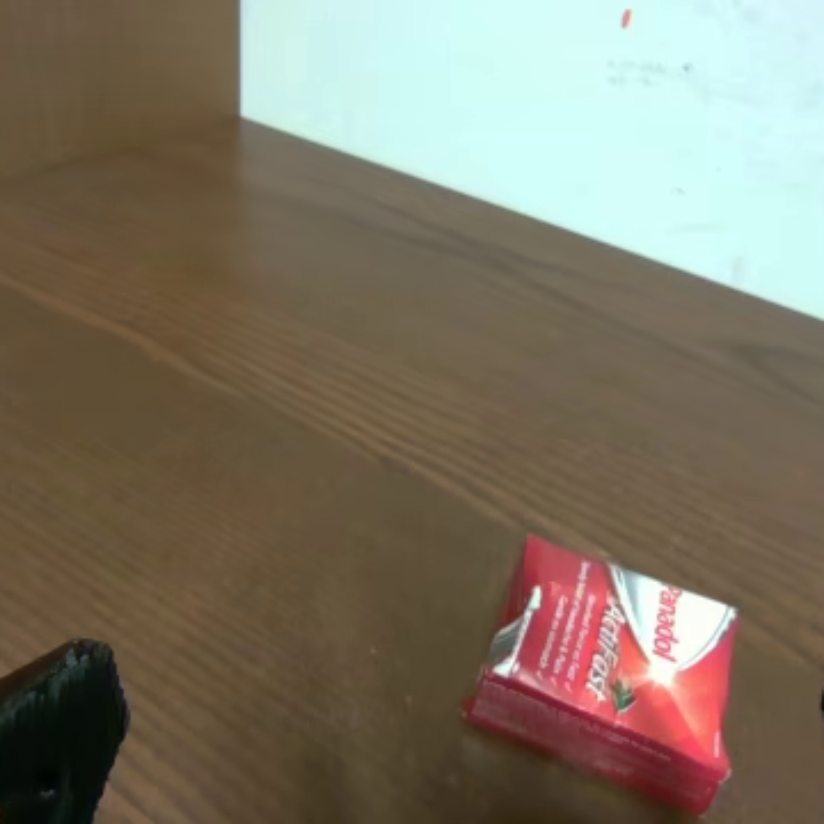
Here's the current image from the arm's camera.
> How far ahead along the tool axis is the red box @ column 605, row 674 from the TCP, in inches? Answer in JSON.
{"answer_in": 4.5}
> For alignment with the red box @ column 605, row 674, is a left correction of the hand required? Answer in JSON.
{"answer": false}
